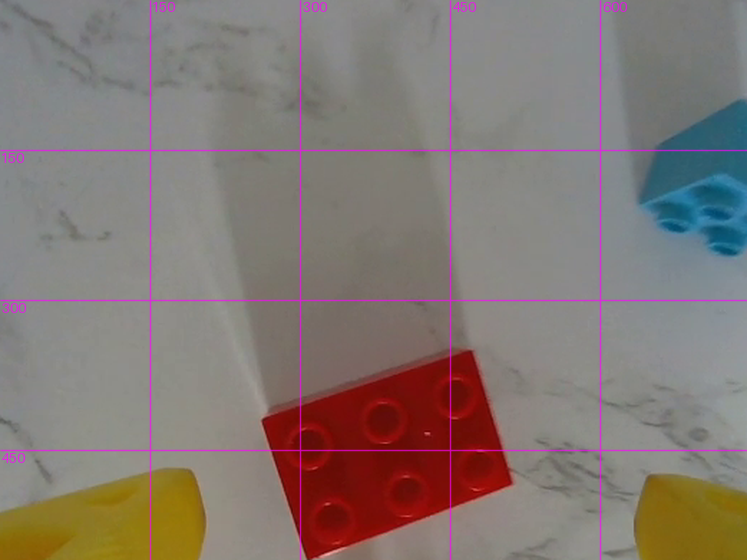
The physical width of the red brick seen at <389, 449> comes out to 1.2 inches.
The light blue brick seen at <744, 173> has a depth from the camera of 4.8 inches.
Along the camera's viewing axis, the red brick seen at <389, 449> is 4.7 inches out.
